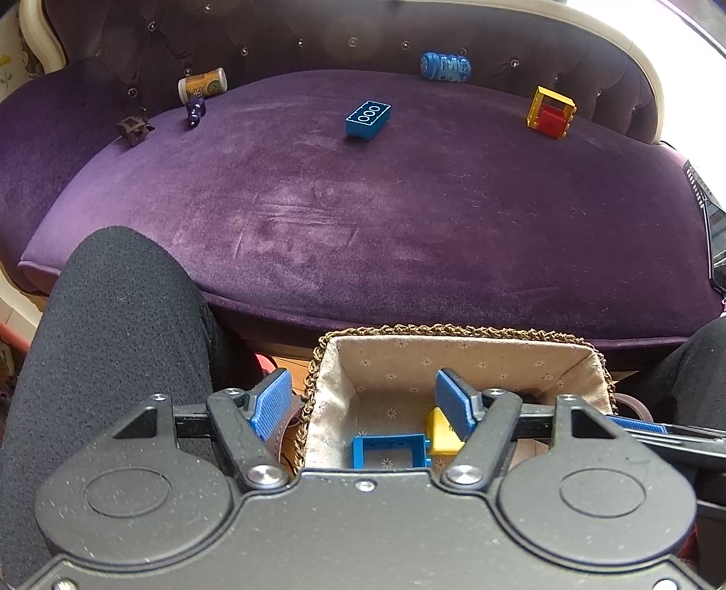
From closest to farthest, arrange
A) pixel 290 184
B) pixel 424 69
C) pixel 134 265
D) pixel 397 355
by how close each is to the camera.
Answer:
pixel 134 265 → pixel 397 355 → pixel 290 184 → pixel 424 69

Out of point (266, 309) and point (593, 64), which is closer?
point (266, 309)

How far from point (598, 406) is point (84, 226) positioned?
54.2cm

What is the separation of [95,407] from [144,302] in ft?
0.205

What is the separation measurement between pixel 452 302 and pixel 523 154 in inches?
9.89

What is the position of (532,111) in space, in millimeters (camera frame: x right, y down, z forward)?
(242, -272, 401)

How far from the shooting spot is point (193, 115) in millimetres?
373

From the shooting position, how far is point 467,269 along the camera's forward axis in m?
0.269

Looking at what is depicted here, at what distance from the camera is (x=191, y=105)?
0.384 meters

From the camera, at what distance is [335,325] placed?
25.3 cm

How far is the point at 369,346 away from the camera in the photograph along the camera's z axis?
0.775ft

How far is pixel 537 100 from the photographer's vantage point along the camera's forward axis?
1.245 ft

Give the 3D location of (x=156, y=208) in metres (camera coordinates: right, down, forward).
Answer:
(-0.217, -0.091, 0.295)

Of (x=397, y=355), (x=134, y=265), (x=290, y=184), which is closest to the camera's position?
(x=134, y=265)

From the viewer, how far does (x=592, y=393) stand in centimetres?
22.4

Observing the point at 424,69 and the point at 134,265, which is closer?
the point at 134,265

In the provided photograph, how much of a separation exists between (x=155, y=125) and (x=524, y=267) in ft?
1.769

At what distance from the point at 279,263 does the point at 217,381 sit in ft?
0.345

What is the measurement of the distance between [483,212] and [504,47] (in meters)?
0.413

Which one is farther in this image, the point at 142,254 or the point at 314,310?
the point at 314,310

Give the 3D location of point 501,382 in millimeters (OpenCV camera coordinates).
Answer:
(116, 73, 270)

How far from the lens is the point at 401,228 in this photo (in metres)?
0.288

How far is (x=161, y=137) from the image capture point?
0.375 m
